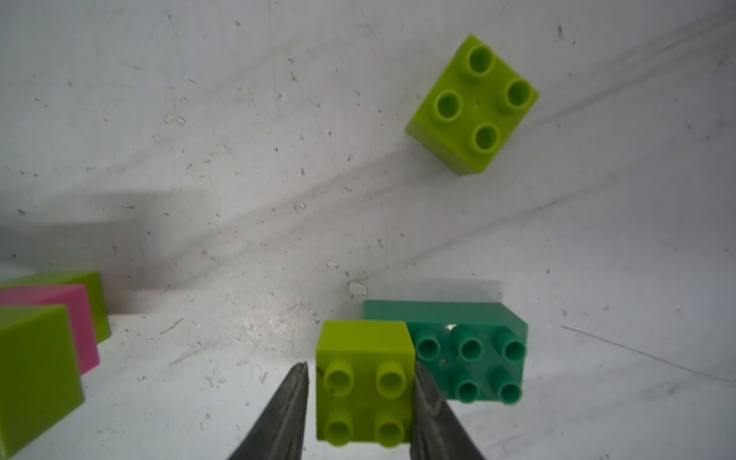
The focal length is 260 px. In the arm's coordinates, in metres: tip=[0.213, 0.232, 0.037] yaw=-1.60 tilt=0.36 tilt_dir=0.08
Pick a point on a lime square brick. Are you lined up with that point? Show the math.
Lime square brick: pixel (363, 382)
Going straight down, the gripper lands at: (361, 376)
Error right in the picture ≈ 0.002 m
Error up in the picture ≈ 0.008 m (measured parallel to the ground, though from here the point appears below the landing spot)
Picture right, in the arm's axes = (cos(yaw), sin(yaw)) = (cos(-1.60), sin(-1.60)) = (-0.029, -1.000)
Picture up, in the arm's axes = (-sin(yaw), cos(yaw)) = (1.000, -0.029)
Move = error right × picture right + error up × picture up = 0.002 × (-0.029, -1.000) + 0.008 × (1.000, -0.029) = (0.008, -0.002) m
New position = tip + move = (0.213, 0.232) + (0.008, -0.002) = (0.221, 0.230) m
Length of the move = √(0.008² + (-0.002)²) = 0.008 m
Lined up (within 0.02 m)? 0.008 < 0.02, so yes
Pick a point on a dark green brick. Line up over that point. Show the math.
Dark green brick: pixel (469, 350)
Going straight down, the gripper lands at: (361, 376)
Error right in the picture ≈ 0.041 m
Error up in the picture ≈ 0.008 m
Picture right, in the arm's axes = (cos(yaw), sin(yaw)) = (cos(-1.60), sin(-1.60)) = (-0.029, -1.000)
Picture up, in the arm's axes = (-sin(yaw), cos(yaw)) = (1.000, -0.029)
Move = error right × picture right + error up × picture up = 0.041 × (-0.029, -1.000) + 0.008 × (1.000, -0.029) = (0.007, -0.041) m
New position = tip + move = (0.213, 0.232) + (0.007, -0.041) = (0.220, 0.191) m
Length of the move = √(0.007² + (-0.041)²) = 0.042 m
Lined up already (within 0.02 m)? 0.042 ≥ 0.02, so no
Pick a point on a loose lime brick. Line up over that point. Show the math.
Loose lime brick: pixel (472, 105)
Going straight down, the gripper lands at: (361, 376)
Error right in the picture ≈ 0.037 m
Error up in the picture ≈ 0.090 m
Picture right, in the arm's axes = (cos(yaw), sin(yaw)) = (cos(-1.60), sin(-1.60)) = (-0.029, -1.000)
Picture up, in the arm's axes = (-sin(yaw), cos(yaw)) = (1.000, -0.029)
Move = error right × picture right + error up × picture up = 0.037 × (-0.029, -1.000) + 0.090 × (1.000, -0.029) = (0.089, -0.040) m
New position = tip + move = (0.213, 0.232) + (0.089, -0.040) = (0.302, 0.192) m
Length of the move = √(0.089² + (-0.040)²) = 0.098 m
Lined up already (within 0.02 m)? 0.098 ≥ 0.02, so no
